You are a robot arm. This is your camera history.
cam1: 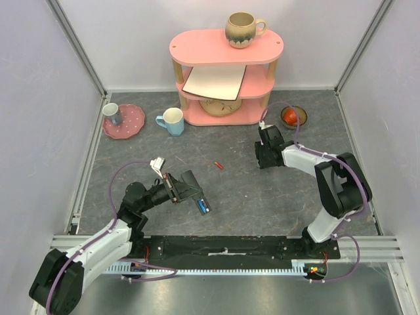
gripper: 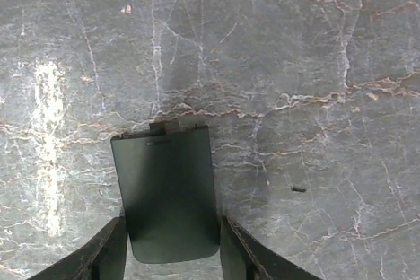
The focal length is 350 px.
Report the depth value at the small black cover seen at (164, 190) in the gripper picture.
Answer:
Depth: 13.9 centimetres.
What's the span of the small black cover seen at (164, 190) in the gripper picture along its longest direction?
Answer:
Estimated 5.9 centimetres.
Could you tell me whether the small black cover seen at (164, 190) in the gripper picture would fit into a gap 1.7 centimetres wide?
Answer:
no
